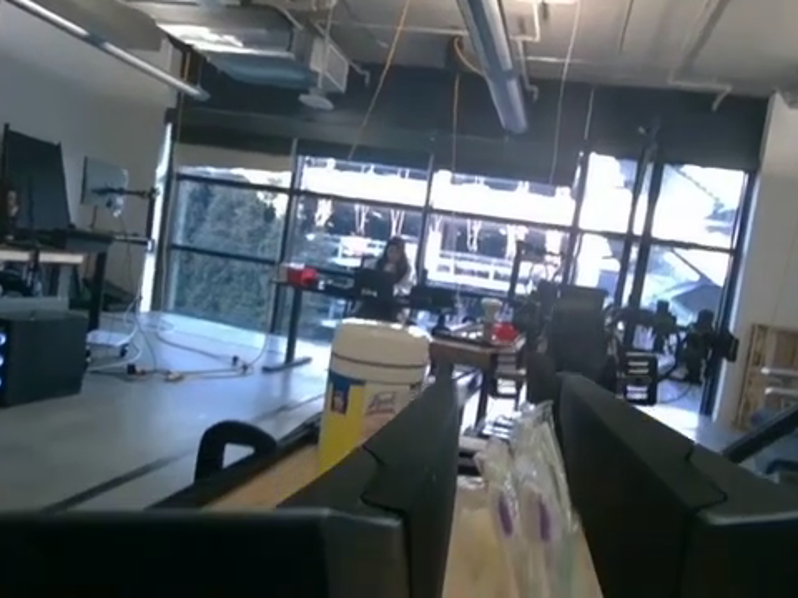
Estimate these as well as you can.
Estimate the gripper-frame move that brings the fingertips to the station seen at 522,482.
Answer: 0.8in right, then 5.3in down, then 5.7in forward
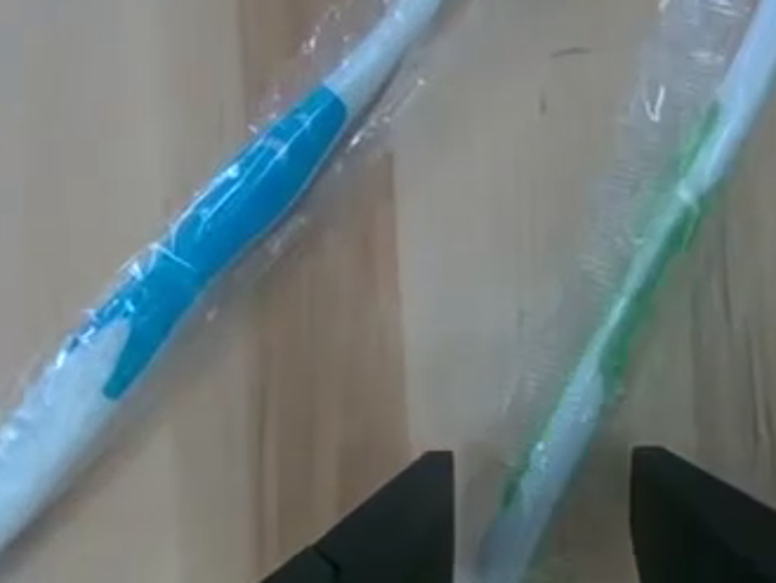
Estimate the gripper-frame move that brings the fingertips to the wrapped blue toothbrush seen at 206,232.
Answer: 2.1in left, then 1.2in up, then 0.9in forward
